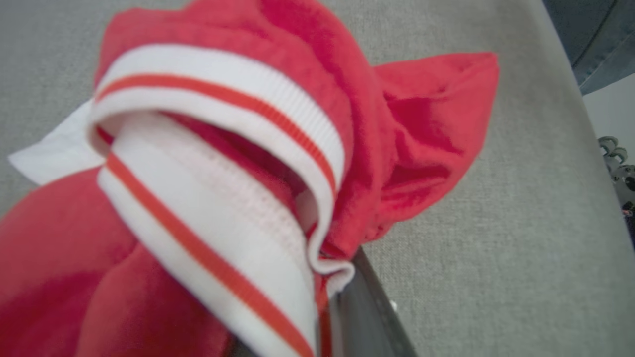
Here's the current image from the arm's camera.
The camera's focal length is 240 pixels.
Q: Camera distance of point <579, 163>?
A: Point <579, 163> has a depth from the camera of 126 mm.
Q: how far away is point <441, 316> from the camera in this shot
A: The camera is separated from point <441, 316> by 97 mm.
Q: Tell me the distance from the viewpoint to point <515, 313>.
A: Point <515, 313> lies at roughly 100 mm from the camera.
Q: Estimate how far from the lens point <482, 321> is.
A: Seen from the camera, point <482, 321> lies at a depth of 98 mm.
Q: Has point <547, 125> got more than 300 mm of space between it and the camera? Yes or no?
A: no
